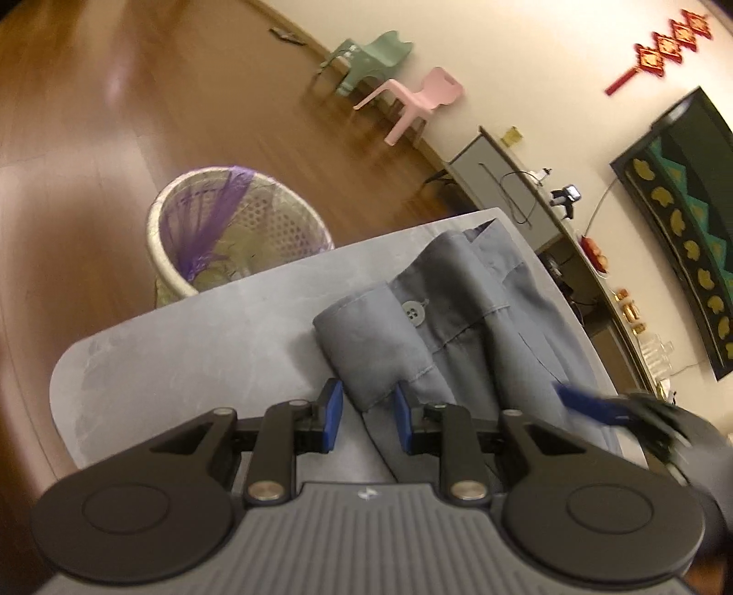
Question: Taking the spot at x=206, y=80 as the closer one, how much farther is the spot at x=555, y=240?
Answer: ~0.333 metres

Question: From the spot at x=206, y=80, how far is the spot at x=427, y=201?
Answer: ~1.181 metres

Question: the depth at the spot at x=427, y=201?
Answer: ~1.607 metres

